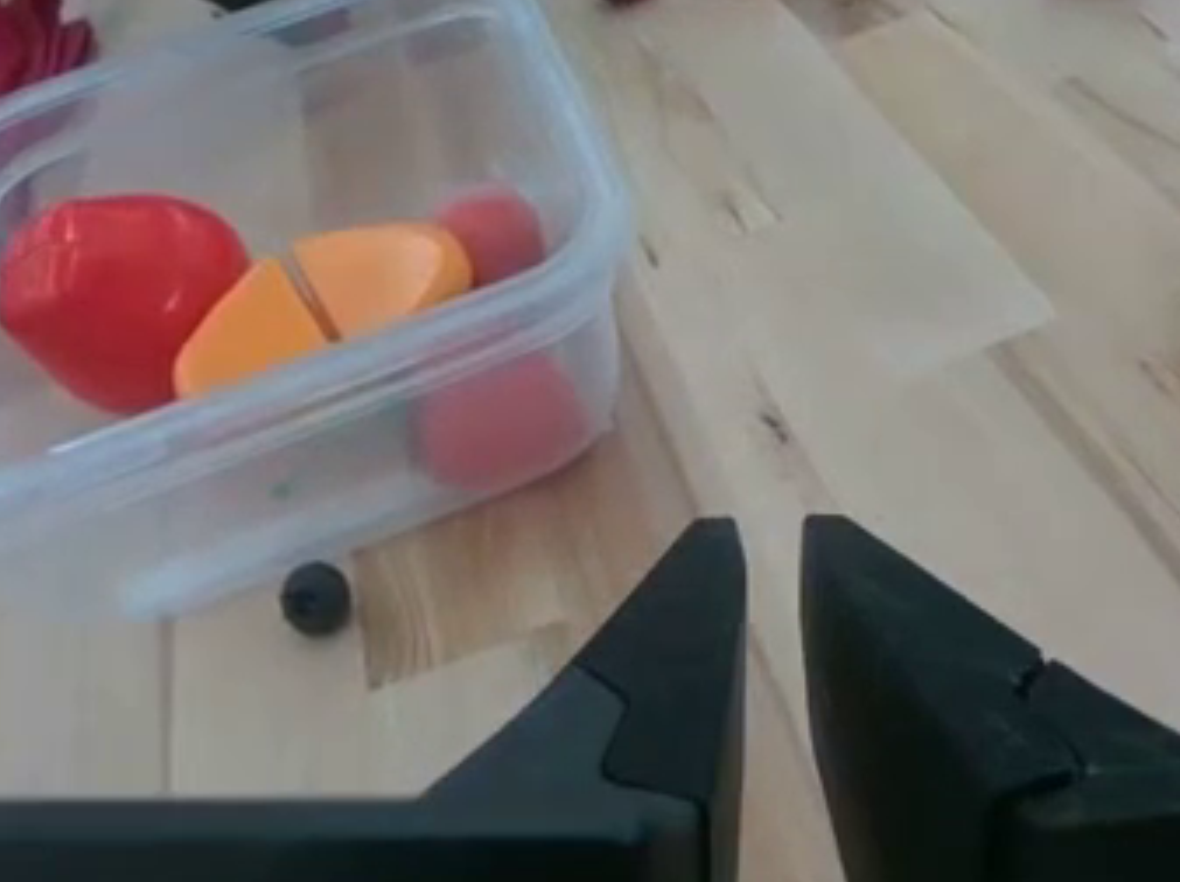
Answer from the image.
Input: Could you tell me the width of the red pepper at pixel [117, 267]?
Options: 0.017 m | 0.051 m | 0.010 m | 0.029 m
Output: 0.051 m
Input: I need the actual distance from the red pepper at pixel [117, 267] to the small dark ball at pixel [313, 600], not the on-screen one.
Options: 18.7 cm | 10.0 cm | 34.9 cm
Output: 10.0 cm
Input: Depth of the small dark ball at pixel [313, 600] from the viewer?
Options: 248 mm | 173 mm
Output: 248 mm
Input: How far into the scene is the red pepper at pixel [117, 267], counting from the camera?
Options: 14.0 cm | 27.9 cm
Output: 27.9 cm
